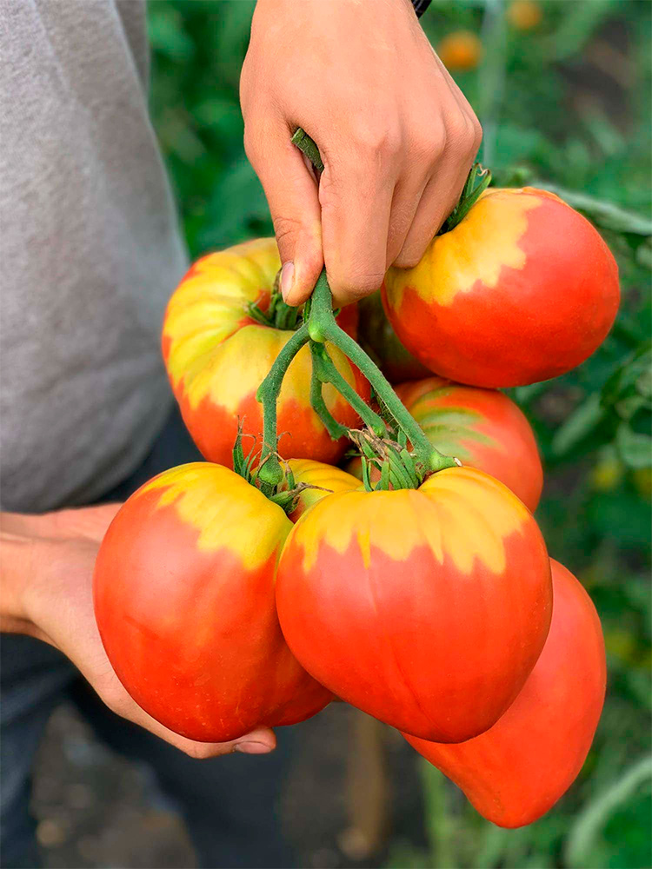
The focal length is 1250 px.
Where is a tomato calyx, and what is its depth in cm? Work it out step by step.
Pixel: (257, 480)
Edges: (233, 449), (298, 500)
Apparent span = √((298 − 233)² + (500 − 449)²) = 83 px
Actual span ≈ 3.2 cm
Depth = focal length × actual span ÷ apparent span = 1250 × 3.2 ÷ 83 = 48.2 cm
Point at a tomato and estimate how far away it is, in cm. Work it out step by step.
Pixel: (420, 600)
Edges: (276, 574), (548, 626)
Apparent span = √((548 − 276)² + (626 − 574)²) = 277 px
Actual span ≈ 9.9 cm
Depth = focal length × actual span ÷ apparent span = 1250 × 9.9 ÷ 277 = 44.7 cm
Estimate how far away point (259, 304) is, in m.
0.564
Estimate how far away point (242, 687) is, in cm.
47.6
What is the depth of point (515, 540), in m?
0.451
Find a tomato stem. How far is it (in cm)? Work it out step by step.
Pixel: (372, 374)
Edges: (313, 291), (440, 468)
Apparent span = √((440 − 313)² + (468 − 291)²) = 218 px
Actual span ≈ 8.2 cm
Depth = focal length × actual span ÷ apparent span = 1250 × 8.2 ÷ 218 = 47.0 cm
